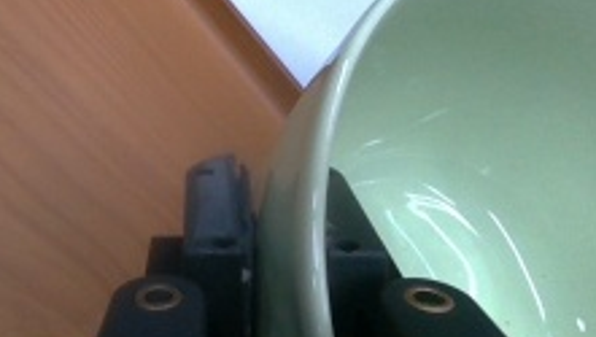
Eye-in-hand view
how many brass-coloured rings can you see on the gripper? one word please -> two
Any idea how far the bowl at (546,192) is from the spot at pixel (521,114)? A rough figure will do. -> 1 inch or so.
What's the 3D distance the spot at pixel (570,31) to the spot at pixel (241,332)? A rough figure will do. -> Roughly 4 inches.
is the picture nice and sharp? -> no, it's a bit soft and blurry.
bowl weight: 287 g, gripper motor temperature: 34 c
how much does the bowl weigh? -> the bowl weighs 287 g.
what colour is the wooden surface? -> it's an orangey brown.
